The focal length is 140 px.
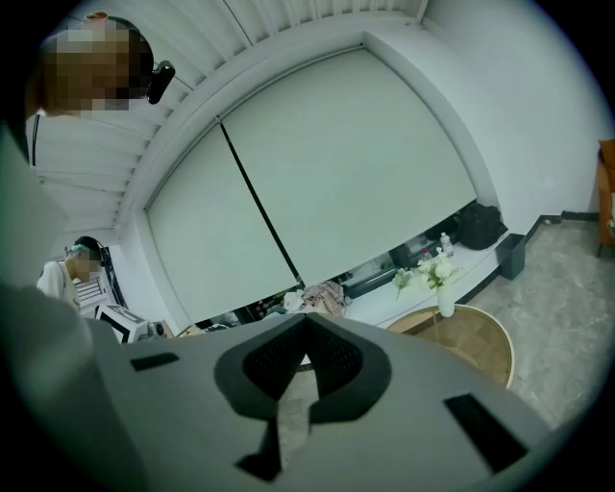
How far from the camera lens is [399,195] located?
95.7 centimetres

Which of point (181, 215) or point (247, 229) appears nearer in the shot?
point (247, 229)

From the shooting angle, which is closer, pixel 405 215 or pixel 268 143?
pixel 405 215

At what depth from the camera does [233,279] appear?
1.310 metres

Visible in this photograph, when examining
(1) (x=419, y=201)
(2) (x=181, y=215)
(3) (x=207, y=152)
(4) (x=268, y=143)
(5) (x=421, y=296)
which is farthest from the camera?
(2) (x=181, y=215)

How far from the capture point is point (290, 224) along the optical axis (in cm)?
114.3

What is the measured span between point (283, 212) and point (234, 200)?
487 mm

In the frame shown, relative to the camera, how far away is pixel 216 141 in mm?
1165

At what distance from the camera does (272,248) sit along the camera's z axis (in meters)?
1.190

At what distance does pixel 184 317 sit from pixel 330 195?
2444mm

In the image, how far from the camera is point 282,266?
119.3 centimetres

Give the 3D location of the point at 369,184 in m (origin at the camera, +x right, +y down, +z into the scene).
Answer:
(0.463, -0.432, 0.989)

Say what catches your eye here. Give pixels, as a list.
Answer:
- table (484, 332)

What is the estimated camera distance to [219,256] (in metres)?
1.309

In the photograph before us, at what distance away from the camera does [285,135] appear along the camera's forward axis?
1.046 m

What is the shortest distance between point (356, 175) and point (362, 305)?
39.81 inches

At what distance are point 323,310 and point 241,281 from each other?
82.4 cm

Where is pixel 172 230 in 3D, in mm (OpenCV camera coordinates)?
(-1673, -147, 1416)
